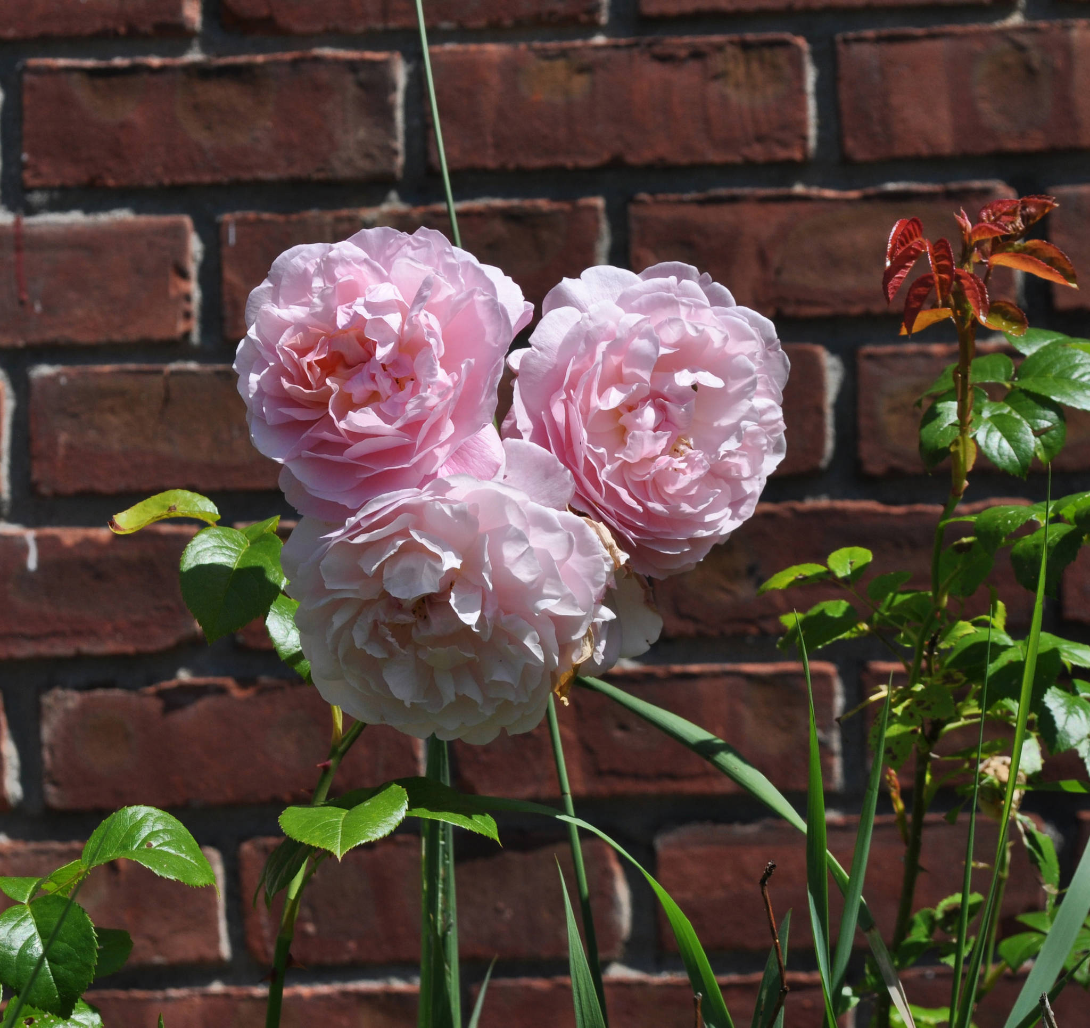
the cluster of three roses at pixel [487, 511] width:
7.1 inches
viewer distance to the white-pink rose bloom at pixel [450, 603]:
18.0 inches
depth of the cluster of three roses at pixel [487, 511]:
17.7 inches
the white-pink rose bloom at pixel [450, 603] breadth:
4.3 inches
